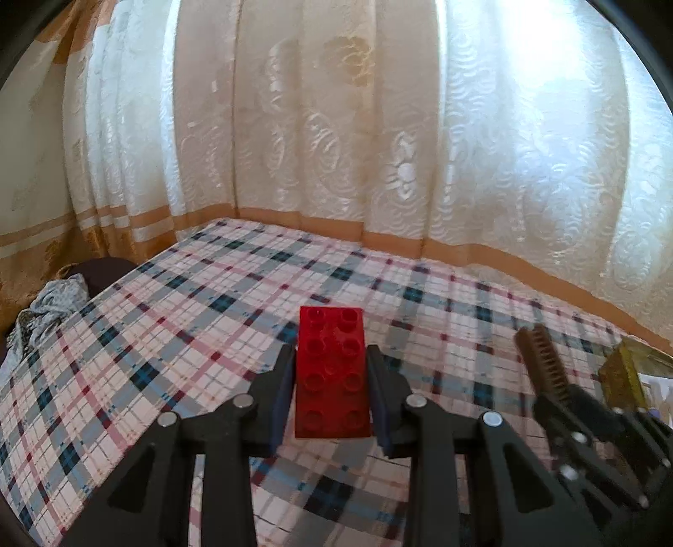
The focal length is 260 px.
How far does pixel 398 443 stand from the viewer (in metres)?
0.065

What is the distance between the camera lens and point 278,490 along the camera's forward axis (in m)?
0.110

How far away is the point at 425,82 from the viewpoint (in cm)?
19.3

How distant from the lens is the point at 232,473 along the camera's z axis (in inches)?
1.92

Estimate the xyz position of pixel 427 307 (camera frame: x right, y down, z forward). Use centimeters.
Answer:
(10.1, 2.0, 25.1)

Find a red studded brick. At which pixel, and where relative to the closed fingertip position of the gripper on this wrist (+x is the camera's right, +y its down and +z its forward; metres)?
[332, 370], offset (0.002, 0.000, -0.026)

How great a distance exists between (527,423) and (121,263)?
3.037 feet

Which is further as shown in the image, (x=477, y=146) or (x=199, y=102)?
(x=199, y=102)

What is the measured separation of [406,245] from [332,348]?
0.250m

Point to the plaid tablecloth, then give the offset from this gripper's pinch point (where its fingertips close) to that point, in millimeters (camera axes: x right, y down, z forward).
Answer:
(210, 328), offset (-106, 2, 82)

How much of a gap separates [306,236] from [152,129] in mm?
376

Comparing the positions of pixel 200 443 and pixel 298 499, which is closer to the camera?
pixel 200 443

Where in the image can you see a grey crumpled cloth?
(46, 303)

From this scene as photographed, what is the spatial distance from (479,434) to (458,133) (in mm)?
276

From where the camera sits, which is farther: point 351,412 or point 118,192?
point 118,192

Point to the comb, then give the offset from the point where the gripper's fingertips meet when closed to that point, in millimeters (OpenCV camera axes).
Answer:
(543, 366), offset (148, 20, -5)

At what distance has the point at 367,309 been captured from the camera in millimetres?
245

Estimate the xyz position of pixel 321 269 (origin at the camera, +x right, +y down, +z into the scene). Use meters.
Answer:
(-0.009, -0.021, 0.300)

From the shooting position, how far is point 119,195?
472 millimetres

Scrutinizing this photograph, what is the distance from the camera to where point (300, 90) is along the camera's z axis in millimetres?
260

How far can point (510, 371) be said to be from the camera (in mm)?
179
